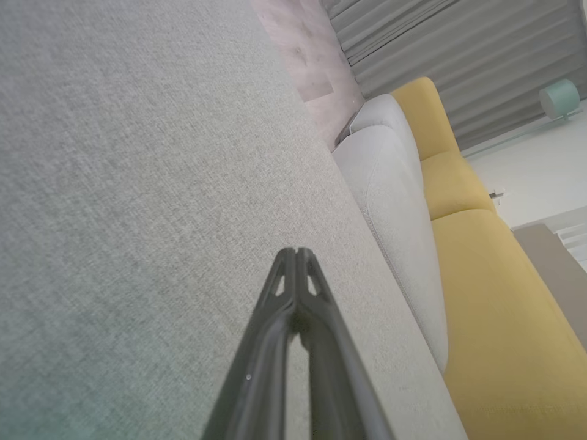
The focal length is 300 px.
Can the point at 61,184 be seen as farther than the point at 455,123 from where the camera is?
No

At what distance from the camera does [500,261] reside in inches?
43.80

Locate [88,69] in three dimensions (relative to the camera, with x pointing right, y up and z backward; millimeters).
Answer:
(-91, 67, -131)

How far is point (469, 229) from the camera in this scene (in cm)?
139.4

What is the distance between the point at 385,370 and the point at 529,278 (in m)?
1.044

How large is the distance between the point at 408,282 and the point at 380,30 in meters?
3.259

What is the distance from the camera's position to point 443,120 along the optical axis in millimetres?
2587

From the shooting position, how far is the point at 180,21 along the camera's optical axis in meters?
0.201

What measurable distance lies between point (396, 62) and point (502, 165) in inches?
60.13

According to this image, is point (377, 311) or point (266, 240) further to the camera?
point (377, 311)

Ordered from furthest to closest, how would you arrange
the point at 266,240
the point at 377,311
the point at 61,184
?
the point at 377,311
the point at 266,240
the point at 61,184

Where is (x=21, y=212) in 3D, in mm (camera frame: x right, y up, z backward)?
(-89, 3, -94)

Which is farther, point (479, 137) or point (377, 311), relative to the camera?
point (479, 137)

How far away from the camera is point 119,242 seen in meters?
0.116

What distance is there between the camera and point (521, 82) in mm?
2920

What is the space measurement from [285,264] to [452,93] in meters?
3.719

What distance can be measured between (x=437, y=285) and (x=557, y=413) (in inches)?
15.18

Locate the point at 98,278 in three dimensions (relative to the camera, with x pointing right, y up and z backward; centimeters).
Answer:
(-7.1, -2.1, -10.6)

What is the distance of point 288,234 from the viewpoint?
0.212 metres

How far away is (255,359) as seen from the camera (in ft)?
0.202

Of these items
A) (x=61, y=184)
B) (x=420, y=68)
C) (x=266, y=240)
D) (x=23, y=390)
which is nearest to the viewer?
(x=23, y=390)

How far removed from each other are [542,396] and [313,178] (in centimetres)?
81.3

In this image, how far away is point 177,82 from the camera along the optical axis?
0.175m
